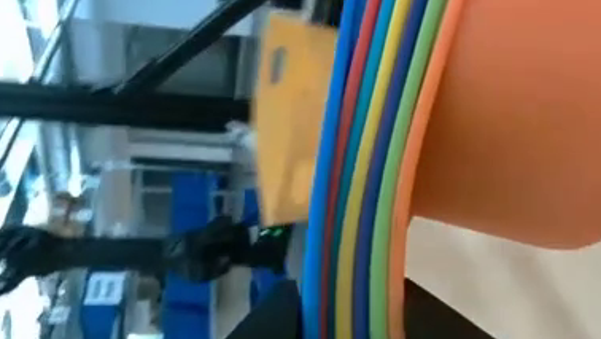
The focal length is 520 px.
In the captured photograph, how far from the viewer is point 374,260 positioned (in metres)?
0.097

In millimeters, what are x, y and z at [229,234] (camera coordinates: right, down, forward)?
(-106, 98, 764)

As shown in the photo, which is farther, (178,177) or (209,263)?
(178,177)

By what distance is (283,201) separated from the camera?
44.3cm

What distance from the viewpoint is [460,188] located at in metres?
0.124

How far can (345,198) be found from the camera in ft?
0.335

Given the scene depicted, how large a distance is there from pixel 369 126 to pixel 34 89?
22.07 inches

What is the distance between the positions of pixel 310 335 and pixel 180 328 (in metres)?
3.242

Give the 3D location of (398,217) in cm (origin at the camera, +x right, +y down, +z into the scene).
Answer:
(1.9, 0.9, 10.1)

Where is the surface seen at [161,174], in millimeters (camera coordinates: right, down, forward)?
(-1188, 45, 4371)

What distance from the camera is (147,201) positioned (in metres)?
4.198

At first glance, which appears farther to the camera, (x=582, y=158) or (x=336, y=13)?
(x=336, y=13)

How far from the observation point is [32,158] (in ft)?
13.904

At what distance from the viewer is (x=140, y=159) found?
447.3 centimetres

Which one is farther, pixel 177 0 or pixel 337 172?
pixel 177 0

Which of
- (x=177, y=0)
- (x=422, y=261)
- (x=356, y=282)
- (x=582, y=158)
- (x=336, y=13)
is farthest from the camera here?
(x=177, y=0)

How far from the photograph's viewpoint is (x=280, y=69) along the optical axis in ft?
1.872

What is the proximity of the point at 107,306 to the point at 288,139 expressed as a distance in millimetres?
3040

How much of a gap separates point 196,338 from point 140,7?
300.8 centimetres

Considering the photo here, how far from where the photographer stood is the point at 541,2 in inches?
4.48

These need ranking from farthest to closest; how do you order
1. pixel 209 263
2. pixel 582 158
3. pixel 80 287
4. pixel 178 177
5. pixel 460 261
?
1. pixel 178 177
2. pixel 80 287
3. pixel 209 263
4. pixel 460 261
5. pixel 582 158

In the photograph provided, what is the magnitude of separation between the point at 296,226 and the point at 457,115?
0.647 m

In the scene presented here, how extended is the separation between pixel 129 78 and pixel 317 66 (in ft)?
0.774
